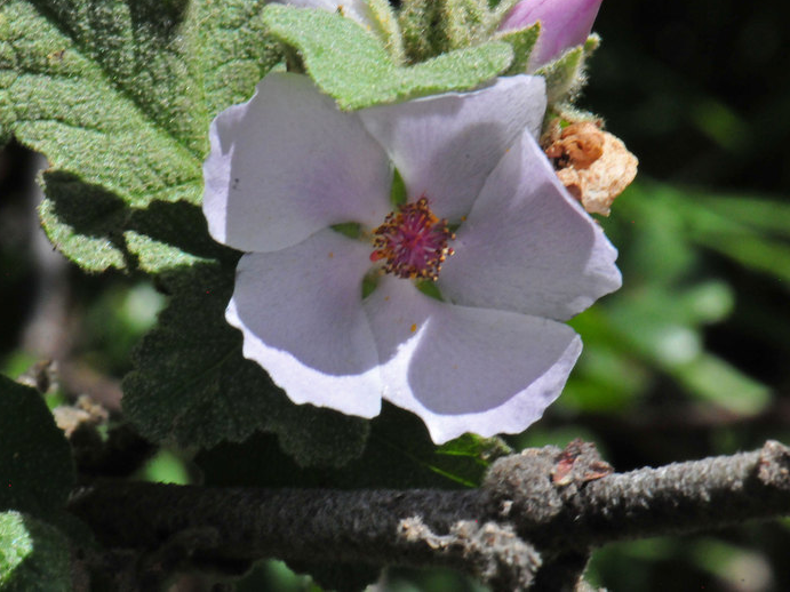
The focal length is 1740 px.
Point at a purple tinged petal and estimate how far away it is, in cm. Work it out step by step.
Position in the image: (468, 362)
Edge pixels: (374, 333), (561, 388)
Size in the image = sqrt((561 - 374)^2 + (388 - 333)^2) = 195 px
Real size: about 1.9 cm
Depth = focal length * real size / size in the image = 1740 * 1.9 / 195 = 17.0 cm
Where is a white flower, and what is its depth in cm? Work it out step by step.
Position in the image: (464, 258)
Edge pixels: (210, 156), (577, 341)
Size in the image = sqrt((577 - 210)^2 + (341 - 156)^2) = 411 px
Real size: about 3.9 cm
Depth = focal length * real size / size in the image = 1740 * 3.9 / 411 = 16.5 cm
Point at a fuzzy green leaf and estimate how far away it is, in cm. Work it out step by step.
Position in the image: (370, 60)
Edge pixels: (270, 30), (499, 73)
Size in the image = sqrt((499 - 270)^2 + (73 - 30)^2) = 233 px
Real size: about 2.0 cm
Depth = focal length * real size / size in the image = 1740 * 2.0 / 233 = 14.9 cm
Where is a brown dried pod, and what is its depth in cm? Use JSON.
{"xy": [591, 165], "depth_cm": 16.2}
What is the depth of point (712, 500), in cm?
14.4
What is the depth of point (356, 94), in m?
0.145
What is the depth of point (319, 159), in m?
0.165
